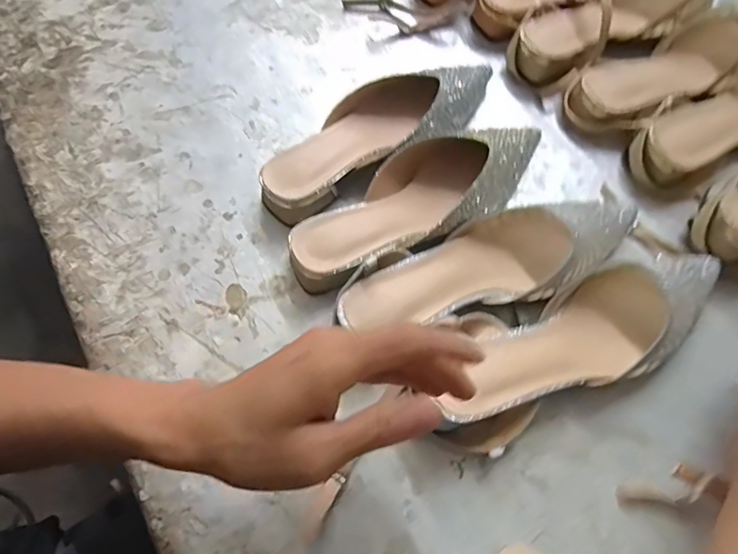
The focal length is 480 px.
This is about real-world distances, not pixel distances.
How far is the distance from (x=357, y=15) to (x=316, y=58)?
0.258 ft

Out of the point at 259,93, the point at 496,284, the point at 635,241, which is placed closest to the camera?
the point at 496,284

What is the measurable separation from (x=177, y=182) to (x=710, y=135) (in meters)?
0.48

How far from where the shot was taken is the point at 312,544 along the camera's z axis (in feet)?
1.05

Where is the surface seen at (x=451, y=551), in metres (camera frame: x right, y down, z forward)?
(0.055, 0.185, 0.323)

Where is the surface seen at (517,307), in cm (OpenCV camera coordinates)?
(11.9, 2.5, 38.6)

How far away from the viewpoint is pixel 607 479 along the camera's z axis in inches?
13.49

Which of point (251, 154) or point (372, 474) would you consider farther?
point (251, 154)

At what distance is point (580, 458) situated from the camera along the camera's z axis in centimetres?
34.7

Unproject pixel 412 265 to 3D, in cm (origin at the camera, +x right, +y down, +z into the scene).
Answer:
(3.4, -0.9, 37.9)

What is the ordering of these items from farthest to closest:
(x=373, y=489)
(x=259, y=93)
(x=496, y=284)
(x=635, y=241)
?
1. (x=259, y=93)
2. (x=635, y=241)
3. (x=496, y=284)
4. (x=373, y=489)

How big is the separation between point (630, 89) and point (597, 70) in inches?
1.45

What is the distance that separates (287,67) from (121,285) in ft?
0.90

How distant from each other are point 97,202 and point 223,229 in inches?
4.61

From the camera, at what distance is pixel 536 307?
38.0cm

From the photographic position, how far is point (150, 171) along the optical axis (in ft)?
1.45

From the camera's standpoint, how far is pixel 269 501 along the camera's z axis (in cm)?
33.2

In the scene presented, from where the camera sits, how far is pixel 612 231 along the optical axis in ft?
1.32

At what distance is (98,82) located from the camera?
484mm

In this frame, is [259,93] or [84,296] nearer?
[84,296]

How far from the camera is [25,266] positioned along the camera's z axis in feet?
4.08

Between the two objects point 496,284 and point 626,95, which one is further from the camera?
point 626,95

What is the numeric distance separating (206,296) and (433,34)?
37.5 centimetres
